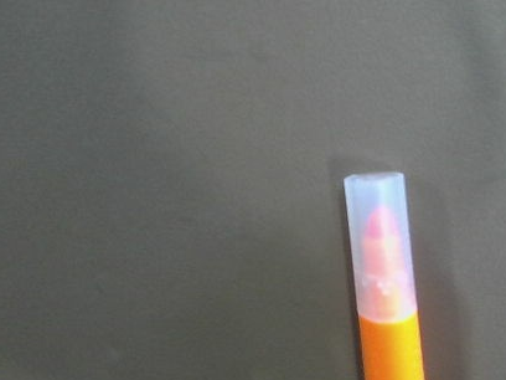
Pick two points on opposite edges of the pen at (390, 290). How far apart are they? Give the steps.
Real size ≈ 1.5 cm
Edge pixels: (356, 294), (414, 288)
Size in pixels = √((414 - 356)² + (294 - 288)²) = 58 px
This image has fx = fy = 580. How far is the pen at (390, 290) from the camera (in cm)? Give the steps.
Depth = focal length × real size / size in pixels = 580 × 1.5 / 58 = 15.0 cm
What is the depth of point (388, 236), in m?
0.15
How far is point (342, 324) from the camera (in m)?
0.16
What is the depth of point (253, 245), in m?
0.16
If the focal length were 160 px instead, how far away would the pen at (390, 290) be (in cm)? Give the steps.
Depth = focal length × real size / size in pixels = 160 × 1.5 / 58 = 4.1 cm
